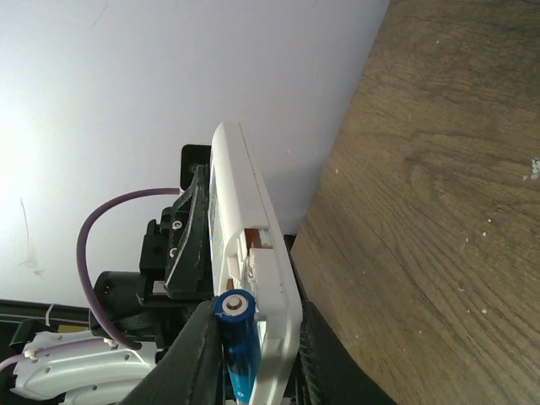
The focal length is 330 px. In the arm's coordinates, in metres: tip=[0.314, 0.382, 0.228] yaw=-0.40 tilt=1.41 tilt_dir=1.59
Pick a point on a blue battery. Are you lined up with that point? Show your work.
Blue battery: at (238, 342)
Spot straight below the gripper: right of the image
Offset right in the image ≈ 0.002 m
Offset up in the image ≈ -0.007 m
Image right, in the arm's axes = (cos(yaw), sin(yaw)) = (cos(-0.40), sin(-0.40)) = (0.921, -0.389)
Image up, in the arm's axes = (-sin(yaw), cos(yaw)) = (0.389, 0.921)
Move = offset right · image right + offset up · image up = 0.002 · (0.921, -0.389) + (-0.007) · (0.389, 0.921) = (-0.001, -0.007) m
Target = tip + move = (0.314, 0.382) + (-0.001, -0.007) = (0.313, 0.375) m
Distance to move = √((-0.001)² + (-0.007)²) = 0.007 m
Lined up (within 0.02 m)? 0.007 < 0.02, so yes
